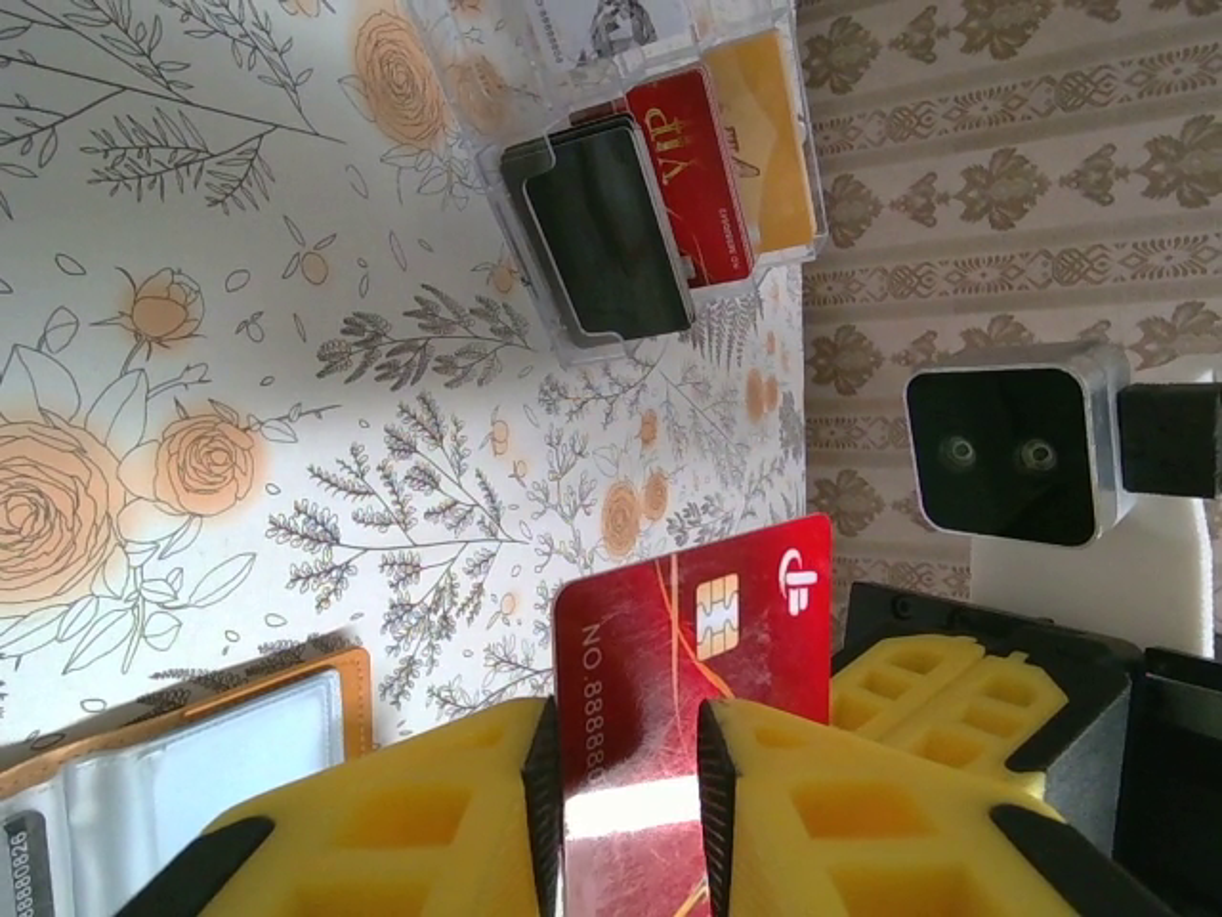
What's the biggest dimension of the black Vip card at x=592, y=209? It's 8.7 cm long.
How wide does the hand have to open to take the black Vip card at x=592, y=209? Close to 5.3 cm.
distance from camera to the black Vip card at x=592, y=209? 28.6 cm or so.
